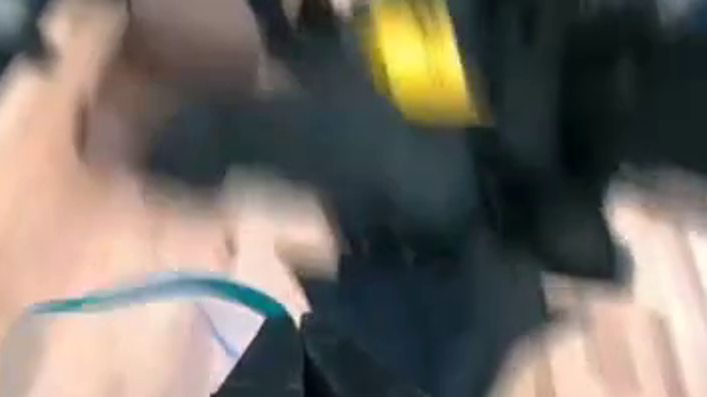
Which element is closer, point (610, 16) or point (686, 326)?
point (610, 16)

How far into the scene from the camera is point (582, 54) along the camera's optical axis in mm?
156

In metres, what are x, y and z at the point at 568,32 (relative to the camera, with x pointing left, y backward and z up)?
(-0.046, -0.157, 0.036)

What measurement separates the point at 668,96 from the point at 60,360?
0.997ft

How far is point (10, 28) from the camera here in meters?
0.45

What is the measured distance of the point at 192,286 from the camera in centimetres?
38.9

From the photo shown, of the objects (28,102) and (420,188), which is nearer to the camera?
(420,188)

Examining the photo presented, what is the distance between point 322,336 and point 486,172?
6.8cm

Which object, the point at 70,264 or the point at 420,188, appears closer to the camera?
the point at 420,188

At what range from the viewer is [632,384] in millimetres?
494

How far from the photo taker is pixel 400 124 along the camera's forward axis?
0.332ft

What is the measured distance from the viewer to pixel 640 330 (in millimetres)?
532

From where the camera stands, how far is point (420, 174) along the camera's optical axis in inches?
4.19

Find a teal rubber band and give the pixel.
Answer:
[142,296]

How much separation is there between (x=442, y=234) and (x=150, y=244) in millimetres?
289

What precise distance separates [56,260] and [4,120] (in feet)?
0.38

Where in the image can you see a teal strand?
[272,304]

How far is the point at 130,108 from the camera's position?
450mm

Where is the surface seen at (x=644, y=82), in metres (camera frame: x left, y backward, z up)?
(-0.060, -0.150, 0.024)
